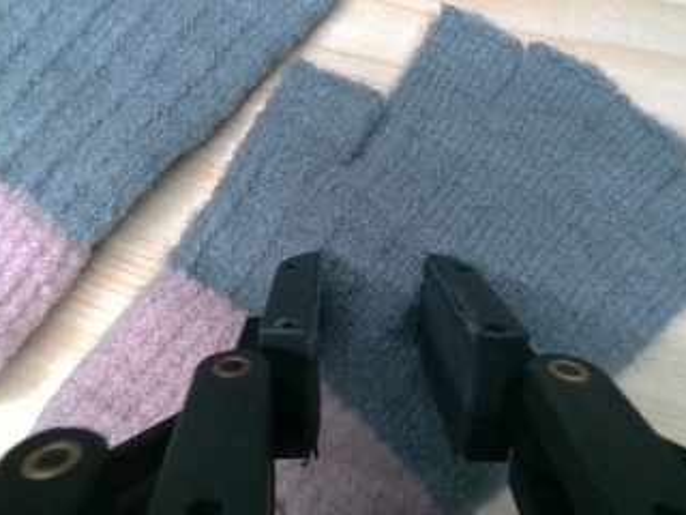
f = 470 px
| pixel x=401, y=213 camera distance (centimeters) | 9.2 |
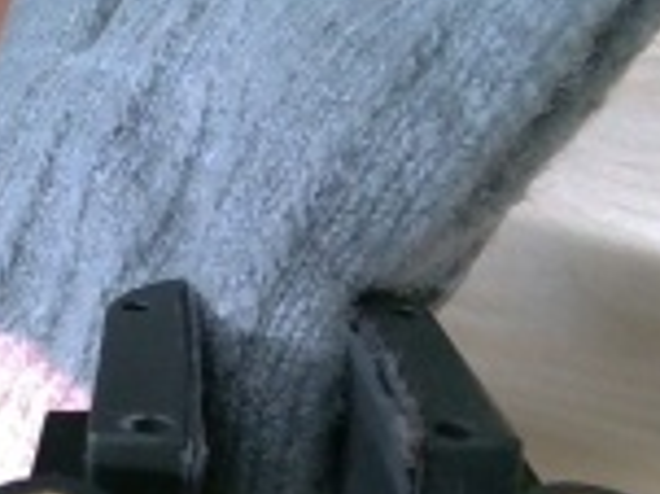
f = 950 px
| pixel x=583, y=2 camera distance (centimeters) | 9.9 |
